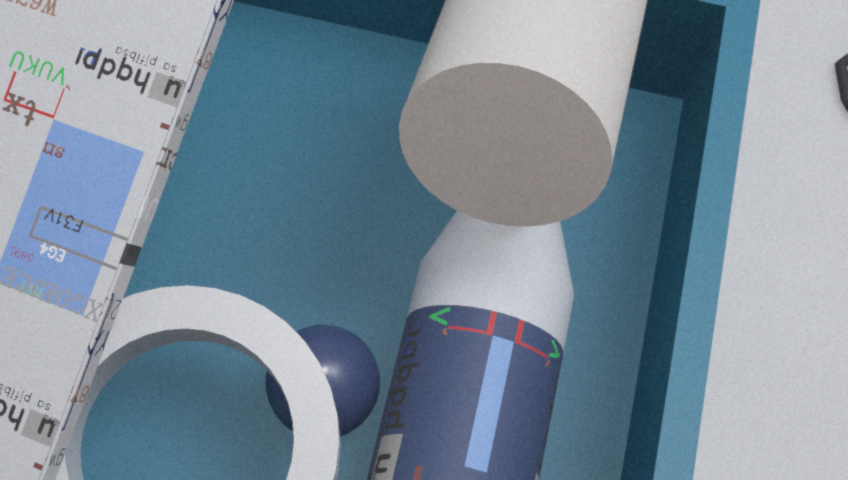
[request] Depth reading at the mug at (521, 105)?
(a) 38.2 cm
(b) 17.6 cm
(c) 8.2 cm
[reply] a
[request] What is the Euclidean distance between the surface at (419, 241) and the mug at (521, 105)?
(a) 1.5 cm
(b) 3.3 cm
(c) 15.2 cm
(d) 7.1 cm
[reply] c
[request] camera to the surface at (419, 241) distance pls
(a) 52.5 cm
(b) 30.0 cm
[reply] a
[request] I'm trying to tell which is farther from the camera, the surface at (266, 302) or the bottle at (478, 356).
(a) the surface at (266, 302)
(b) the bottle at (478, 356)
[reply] a
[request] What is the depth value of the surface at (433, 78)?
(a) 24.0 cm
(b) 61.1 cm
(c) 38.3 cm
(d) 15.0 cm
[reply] c
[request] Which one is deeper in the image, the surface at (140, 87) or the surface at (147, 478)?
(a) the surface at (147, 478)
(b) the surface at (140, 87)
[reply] a
